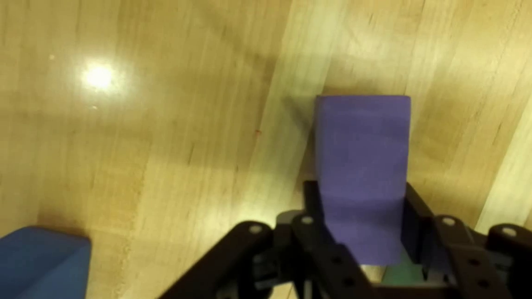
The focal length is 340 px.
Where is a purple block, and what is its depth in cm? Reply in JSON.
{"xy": [364, 143], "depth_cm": 14.7}
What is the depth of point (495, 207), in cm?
19.9
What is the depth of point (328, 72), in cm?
17.7
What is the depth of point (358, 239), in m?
0.155
